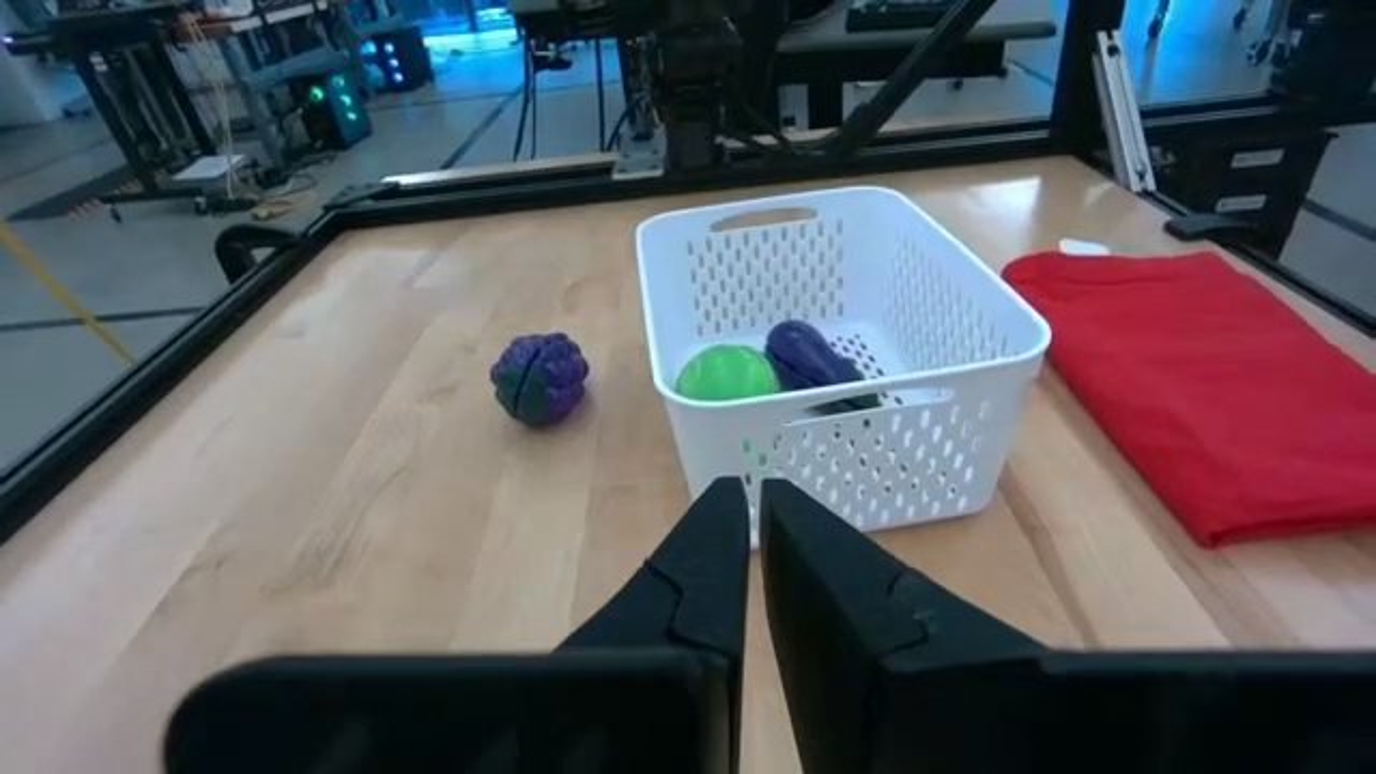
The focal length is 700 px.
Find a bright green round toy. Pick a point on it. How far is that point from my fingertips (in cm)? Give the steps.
Where the fingertips would meet: pixel (758, 515), depth ≈ 11.0 cm
Bright green round toy: pixel (727, 373), depth ≈ 31.7 cm
Forward = object depth - fingertip depth = 31.7 - 11.0 = 20.7 cm
Right of the fingertips ≈ 0.5 cm
Down from the fingertips ≈ -2.8 cm
Distance = √(forward² + right² + down²) = √(20.7² + 0.5² + (-2.8)²) = 20.9 cm
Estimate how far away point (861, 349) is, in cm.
39.3
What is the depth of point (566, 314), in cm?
48.6
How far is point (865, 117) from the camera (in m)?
0.635
